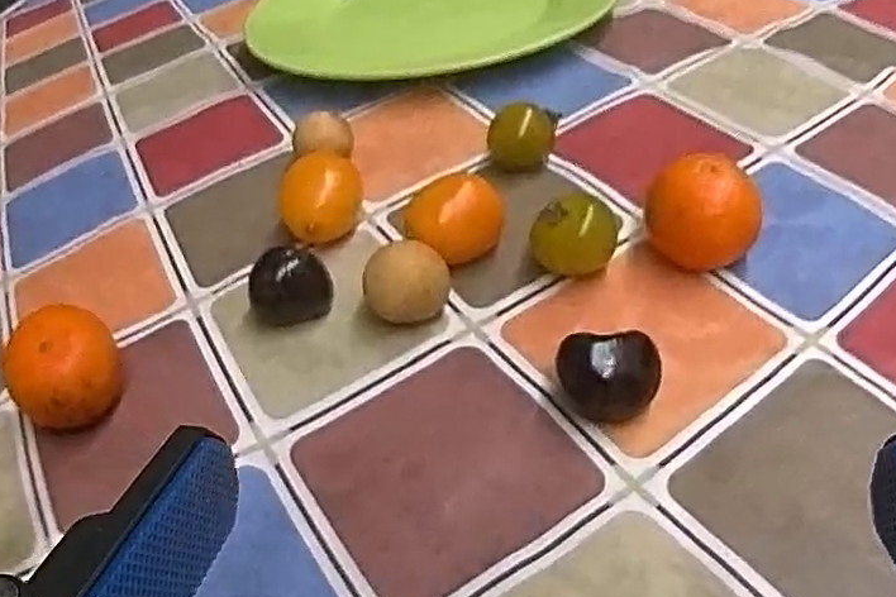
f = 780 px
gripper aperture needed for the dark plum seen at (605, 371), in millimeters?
roughly 28 millimeters
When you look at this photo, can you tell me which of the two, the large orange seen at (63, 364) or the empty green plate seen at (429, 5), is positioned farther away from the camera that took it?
the empty green plate
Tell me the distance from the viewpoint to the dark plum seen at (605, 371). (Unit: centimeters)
roughly 20.3 centimeters
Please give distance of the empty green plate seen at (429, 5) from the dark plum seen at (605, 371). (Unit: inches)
roughly 12.5 inches
